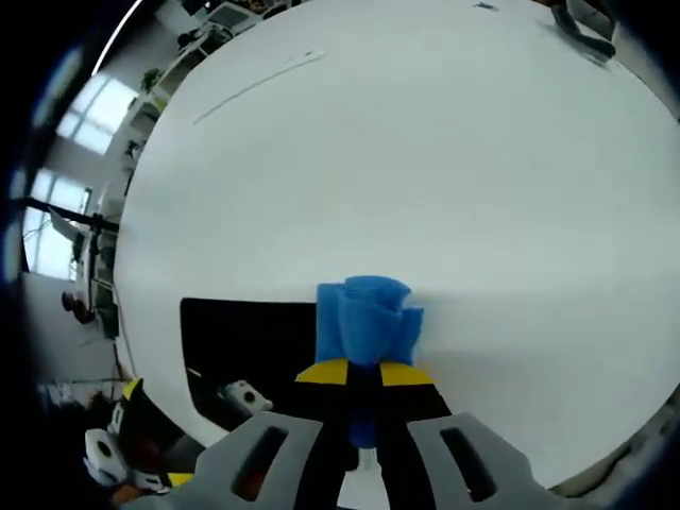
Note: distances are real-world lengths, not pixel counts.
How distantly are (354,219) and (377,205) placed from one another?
21 mm

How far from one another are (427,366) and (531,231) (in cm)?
12.8

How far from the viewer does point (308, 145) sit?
0.649ft

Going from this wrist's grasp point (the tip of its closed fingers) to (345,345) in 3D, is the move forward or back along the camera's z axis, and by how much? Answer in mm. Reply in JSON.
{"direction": "back", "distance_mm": 22}

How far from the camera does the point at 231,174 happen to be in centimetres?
22.7

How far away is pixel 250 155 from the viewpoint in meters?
0.22

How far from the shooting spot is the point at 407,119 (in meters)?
0.17

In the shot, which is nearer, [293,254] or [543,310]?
[543,310]

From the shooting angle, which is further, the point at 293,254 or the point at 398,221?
the point at 293,254

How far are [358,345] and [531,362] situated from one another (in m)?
0.14

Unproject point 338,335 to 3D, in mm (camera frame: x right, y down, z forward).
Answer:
(-8, 39, 111)

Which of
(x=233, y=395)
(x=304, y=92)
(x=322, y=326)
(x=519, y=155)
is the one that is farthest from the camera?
(x=304, y=92)

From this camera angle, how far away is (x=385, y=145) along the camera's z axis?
174 millimetres

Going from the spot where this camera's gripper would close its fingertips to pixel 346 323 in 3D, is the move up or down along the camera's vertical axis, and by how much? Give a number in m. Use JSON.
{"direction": "up", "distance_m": 0.024}

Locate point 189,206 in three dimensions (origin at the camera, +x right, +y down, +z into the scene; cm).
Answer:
(-23.0, -7.4, 24.8)

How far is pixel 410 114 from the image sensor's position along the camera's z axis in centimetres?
17.2

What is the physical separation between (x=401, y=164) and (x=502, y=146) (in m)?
0.10

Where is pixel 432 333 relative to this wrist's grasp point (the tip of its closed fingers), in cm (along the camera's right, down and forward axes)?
(4.4, -0.4, 1.5)

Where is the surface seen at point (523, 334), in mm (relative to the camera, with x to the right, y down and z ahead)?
(123, 54, 121)

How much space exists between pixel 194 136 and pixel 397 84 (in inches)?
14.23

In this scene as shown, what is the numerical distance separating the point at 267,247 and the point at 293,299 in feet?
0.18

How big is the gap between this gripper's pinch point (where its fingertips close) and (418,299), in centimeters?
4.8

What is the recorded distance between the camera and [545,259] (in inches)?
4.85

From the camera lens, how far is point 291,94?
0.737 feet

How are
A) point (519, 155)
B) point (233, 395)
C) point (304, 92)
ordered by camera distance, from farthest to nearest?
point (304, 92) → point (233, 395) → point (519, 155)

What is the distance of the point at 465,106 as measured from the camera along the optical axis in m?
0.16
